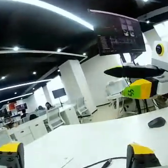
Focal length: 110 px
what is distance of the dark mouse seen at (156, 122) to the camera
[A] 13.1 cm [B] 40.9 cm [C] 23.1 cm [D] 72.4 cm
B
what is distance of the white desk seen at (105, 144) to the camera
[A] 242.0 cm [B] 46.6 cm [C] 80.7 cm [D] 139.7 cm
B
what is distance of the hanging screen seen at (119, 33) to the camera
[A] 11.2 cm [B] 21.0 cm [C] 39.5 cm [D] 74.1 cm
D
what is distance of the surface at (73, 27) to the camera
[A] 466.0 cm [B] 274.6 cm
B
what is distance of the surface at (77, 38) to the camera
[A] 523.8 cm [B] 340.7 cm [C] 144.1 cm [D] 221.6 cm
B
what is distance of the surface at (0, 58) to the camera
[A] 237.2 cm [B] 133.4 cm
A
